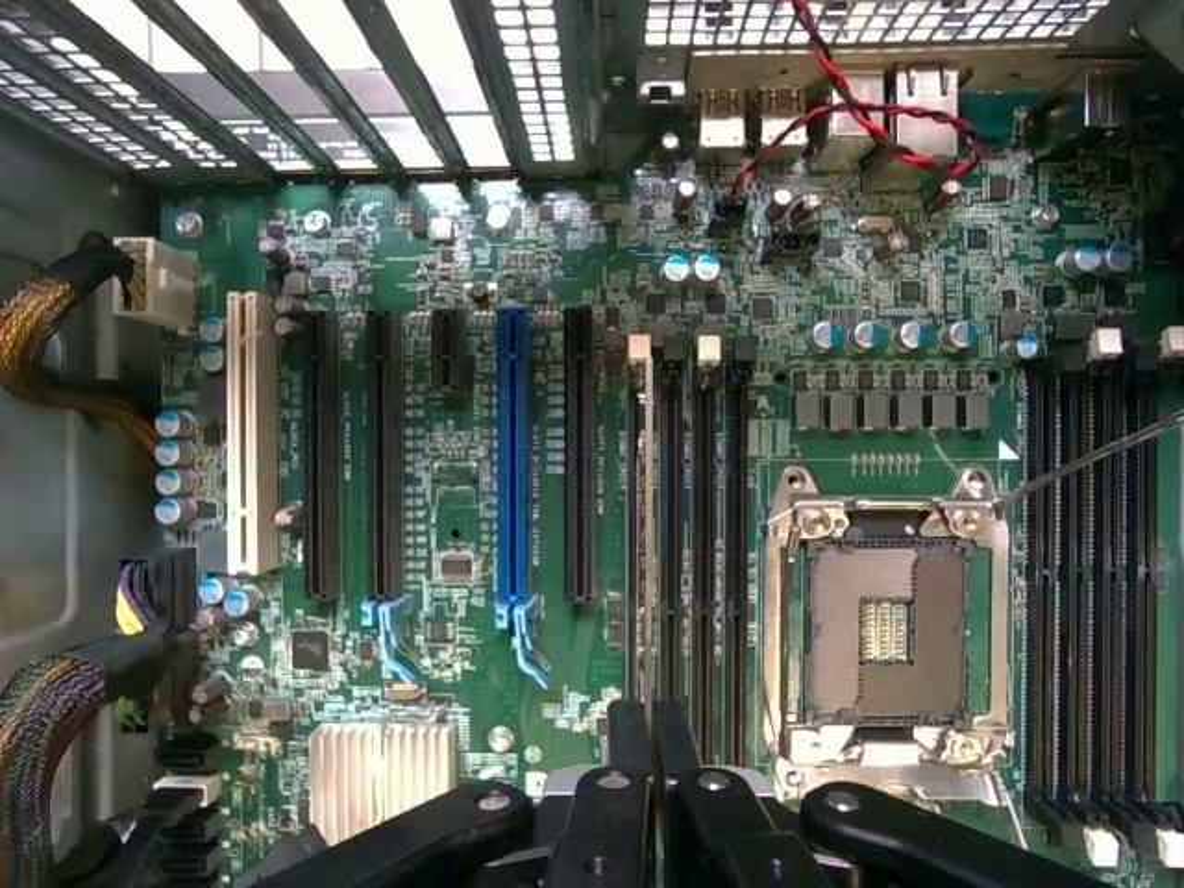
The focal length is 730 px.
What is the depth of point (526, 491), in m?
0.228
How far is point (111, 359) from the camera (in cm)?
22.3
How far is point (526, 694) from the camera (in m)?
0.232
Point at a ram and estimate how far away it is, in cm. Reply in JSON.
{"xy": [642, 518], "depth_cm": 22.7}
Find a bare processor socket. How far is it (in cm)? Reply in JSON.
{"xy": [890, 631], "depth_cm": 22.7}
